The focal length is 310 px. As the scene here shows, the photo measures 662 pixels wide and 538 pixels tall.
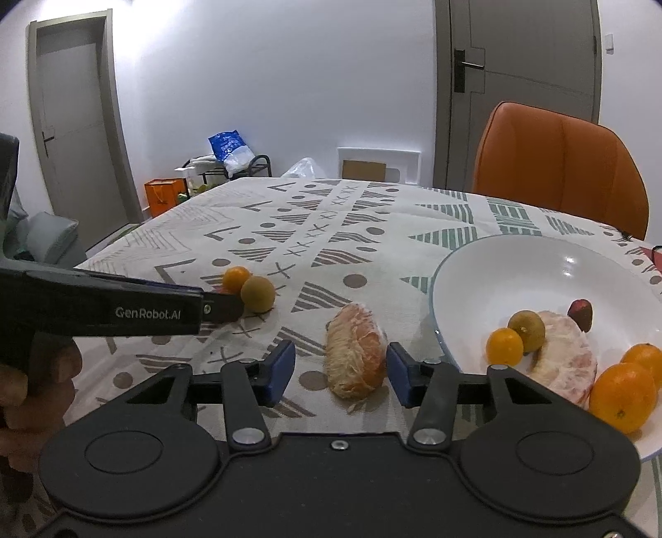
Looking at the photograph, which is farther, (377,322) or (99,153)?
(99,153)

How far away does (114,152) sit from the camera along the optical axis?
6.324 ft

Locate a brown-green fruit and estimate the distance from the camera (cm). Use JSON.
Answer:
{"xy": [526, 331], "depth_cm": 15.7}

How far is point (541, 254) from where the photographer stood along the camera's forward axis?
0.716 feet

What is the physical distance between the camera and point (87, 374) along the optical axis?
6.39 inches

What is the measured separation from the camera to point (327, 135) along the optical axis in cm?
161.6

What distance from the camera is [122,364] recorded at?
17.7 centimetres

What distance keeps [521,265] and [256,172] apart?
1.763 meters

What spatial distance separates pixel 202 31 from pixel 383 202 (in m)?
2.071

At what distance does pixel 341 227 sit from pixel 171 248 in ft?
0.631

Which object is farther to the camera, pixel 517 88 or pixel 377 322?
pixel 517 88

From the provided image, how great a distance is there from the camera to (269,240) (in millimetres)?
310

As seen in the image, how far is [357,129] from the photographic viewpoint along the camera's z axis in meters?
1.541

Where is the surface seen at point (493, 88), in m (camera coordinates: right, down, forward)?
(0.745, -0.898, 1.166)

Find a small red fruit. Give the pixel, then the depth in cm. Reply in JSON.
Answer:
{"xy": [580, 313], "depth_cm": 16.3}

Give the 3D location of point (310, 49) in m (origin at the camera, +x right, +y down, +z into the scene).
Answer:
(-0.158, -1.221, 1.358)

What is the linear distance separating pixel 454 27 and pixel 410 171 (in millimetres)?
826

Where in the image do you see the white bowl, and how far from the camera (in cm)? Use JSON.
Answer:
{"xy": [517, 265], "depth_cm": 21.9}

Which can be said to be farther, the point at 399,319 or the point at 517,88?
the point at 517,88

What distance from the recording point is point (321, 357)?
186 millimetres
